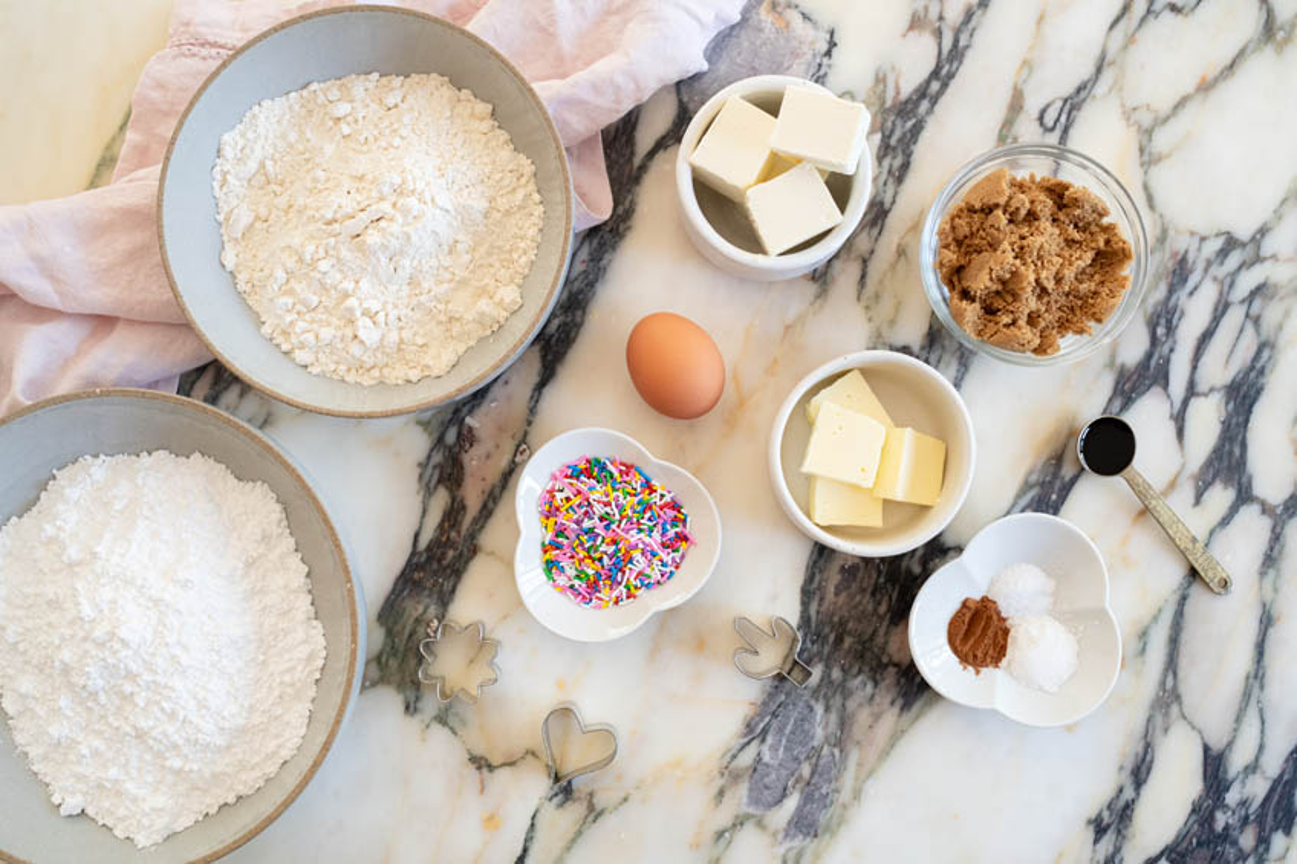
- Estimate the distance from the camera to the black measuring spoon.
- The camera is separated from the black measuring spoon by 0.679 m.
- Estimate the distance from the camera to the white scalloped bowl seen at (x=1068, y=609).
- The camera is separated from the white scalloped bowl seen at (x=1068, y=609) by 0.675 m.
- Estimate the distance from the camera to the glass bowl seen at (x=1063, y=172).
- The camera is separated from the glass bowl seen at (x=1063, y=172) by 0.686 m.
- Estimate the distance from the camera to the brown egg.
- The camera is separated from the brown egg by 0.630 m.
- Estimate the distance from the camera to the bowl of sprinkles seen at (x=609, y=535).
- The camera is separated from the bowl of sprinkles seen at (x=609, y=535) by 0.646 m.
